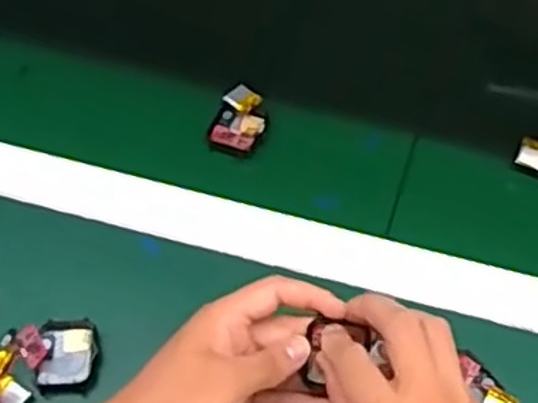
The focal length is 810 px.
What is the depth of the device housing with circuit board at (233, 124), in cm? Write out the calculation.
Opposite edges: (254, 90), (228, 152)
True size ≈ 5.0 cm
Apparent size = sqrt((254 - 228)^2 + (152 - 90)^2) = 67 px
Depth = focal length * true size / apparent size = 810 * 5.0 / 67 = 60.4 cm
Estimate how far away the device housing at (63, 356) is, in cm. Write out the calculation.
Opposite edges: (66, 321), (66, 392)
True size ≈ 4.4 cm
Apparent size = 392 - 321 = 71 px
Depth = focal length * true size / apparent size = 810 * 4.4 / 71 = 50.2 cm
